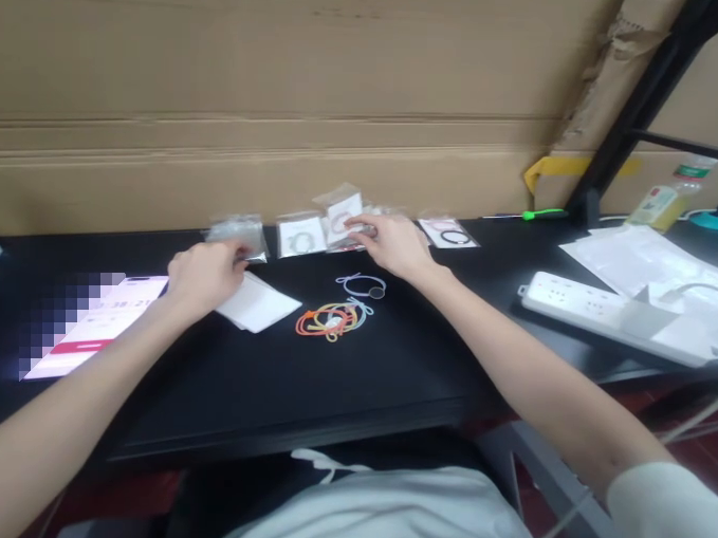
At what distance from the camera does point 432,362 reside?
0.37 meters

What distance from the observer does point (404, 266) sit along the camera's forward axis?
383 millimetres

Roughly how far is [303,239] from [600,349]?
424 millimetres

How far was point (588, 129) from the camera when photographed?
0.46 metres

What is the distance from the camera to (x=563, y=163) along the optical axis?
533mm

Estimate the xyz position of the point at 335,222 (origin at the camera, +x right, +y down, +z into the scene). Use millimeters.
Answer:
(-36, -98, 506)

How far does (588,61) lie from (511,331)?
526 mm

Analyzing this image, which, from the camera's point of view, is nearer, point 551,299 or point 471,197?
point 551,299

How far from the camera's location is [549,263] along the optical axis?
20.04 inches

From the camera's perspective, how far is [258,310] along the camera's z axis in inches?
15.74

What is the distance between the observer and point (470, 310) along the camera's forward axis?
0.34 meters

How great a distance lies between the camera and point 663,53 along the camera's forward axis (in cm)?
37.5

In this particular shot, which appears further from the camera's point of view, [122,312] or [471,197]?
[471,197]

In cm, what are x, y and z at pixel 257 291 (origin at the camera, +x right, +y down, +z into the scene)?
(-12.7, 3.4, 43.0)

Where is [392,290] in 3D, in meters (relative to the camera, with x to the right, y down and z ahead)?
(0.045, 0.035, 0.434)

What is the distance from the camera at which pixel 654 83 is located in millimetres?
410

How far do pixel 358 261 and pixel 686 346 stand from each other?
1.408ft

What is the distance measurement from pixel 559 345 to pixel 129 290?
52.2cm

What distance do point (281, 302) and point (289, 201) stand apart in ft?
0.74

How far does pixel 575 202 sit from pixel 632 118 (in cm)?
20.2
